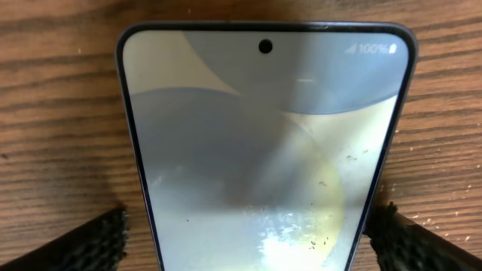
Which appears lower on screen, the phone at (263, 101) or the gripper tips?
the gripper tips
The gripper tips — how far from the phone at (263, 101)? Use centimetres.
5.2
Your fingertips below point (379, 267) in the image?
no
